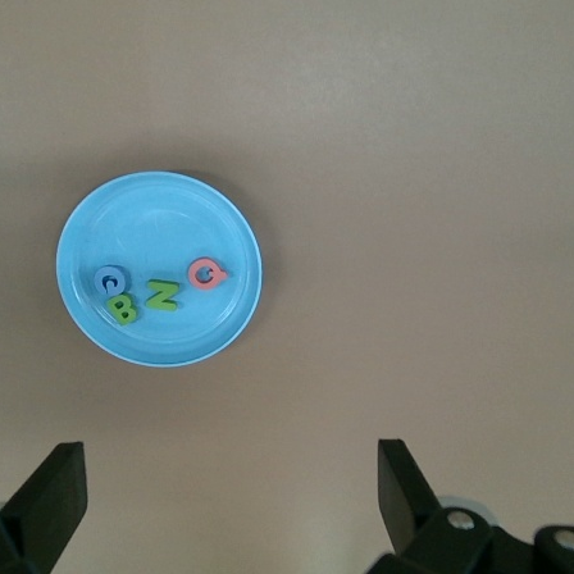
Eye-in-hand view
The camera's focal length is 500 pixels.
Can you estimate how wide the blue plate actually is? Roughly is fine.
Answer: 8 inches
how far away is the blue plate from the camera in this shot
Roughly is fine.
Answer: 19 inches
